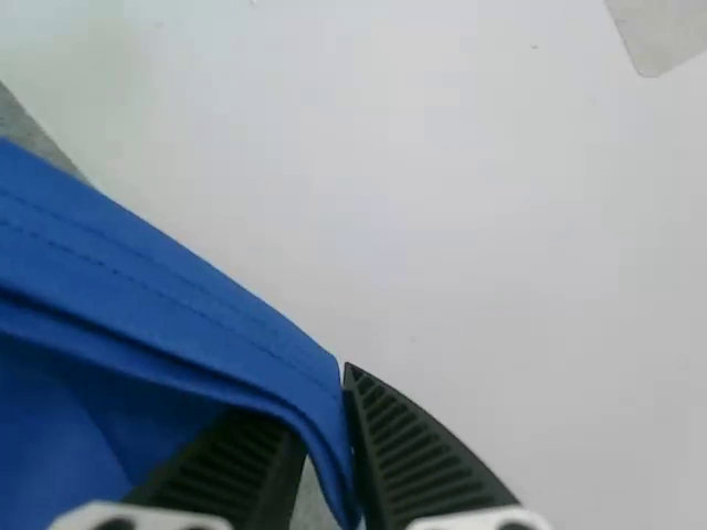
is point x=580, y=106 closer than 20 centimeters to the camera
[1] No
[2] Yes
[1] No
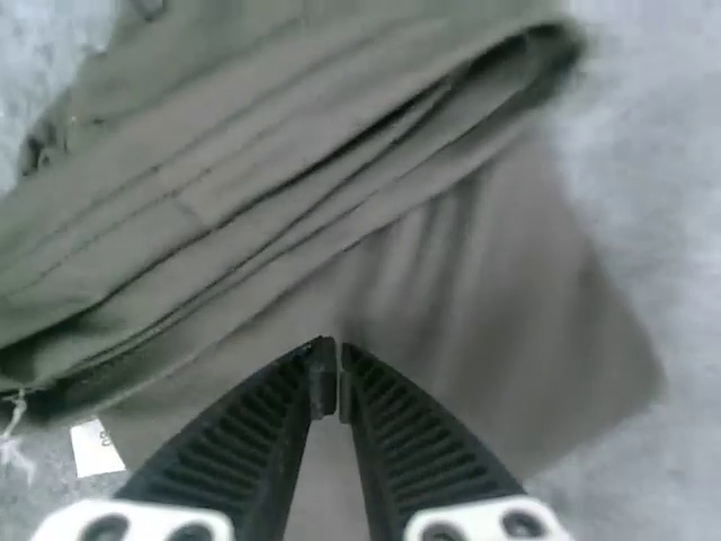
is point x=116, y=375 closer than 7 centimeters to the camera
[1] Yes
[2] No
[2] No
